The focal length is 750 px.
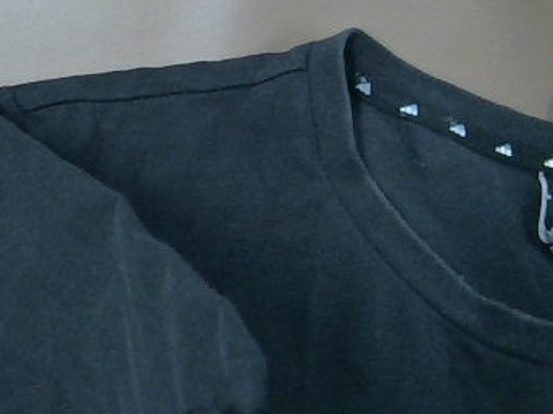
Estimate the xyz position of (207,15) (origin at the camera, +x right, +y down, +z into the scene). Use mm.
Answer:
(-28, -77, 299)

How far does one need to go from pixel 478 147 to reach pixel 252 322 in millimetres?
114

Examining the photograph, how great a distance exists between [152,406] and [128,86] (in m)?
0.143

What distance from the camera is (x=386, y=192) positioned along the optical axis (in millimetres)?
287

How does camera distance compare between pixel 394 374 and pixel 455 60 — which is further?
pixel 455 60

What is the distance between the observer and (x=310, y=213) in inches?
10.97

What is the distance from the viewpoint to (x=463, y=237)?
0.954ft

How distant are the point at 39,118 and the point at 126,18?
55mm

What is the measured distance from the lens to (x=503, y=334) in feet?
0.893

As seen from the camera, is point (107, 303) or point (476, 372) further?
point (476, 372)

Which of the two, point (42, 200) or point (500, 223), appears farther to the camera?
point (500, 223)

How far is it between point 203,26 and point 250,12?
0.020 metres

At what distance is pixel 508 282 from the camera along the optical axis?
11.41 inches

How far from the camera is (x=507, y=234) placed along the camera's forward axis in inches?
11.63

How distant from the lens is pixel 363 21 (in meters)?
0.310

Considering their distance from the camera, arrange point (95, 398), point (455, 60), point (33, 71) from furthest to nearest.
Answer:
point (455, 60), point (33, 71), point (95, 398)

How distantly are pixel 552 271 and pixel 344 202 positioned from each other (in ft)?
0.270

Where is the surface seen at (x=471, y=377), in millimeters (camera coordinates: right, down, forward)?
(66, 58, 268)

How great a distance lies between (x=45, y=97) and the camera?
0.276 m

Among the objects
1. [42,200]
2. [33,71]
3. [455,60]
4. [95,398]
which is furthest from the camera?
[455,60]

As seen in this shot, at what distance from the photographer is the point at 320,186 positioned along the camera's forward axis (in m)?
0.283

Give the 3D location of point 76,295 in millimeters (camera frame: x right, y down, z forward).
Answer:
(-61, 27, 227)
